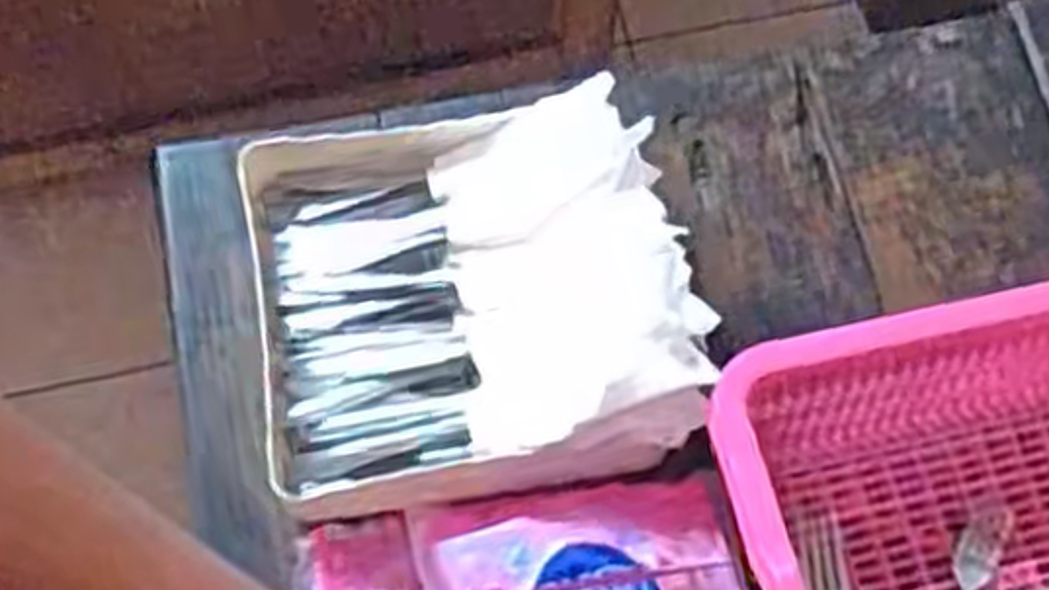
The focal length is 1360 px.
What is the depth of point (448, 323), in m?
0.682
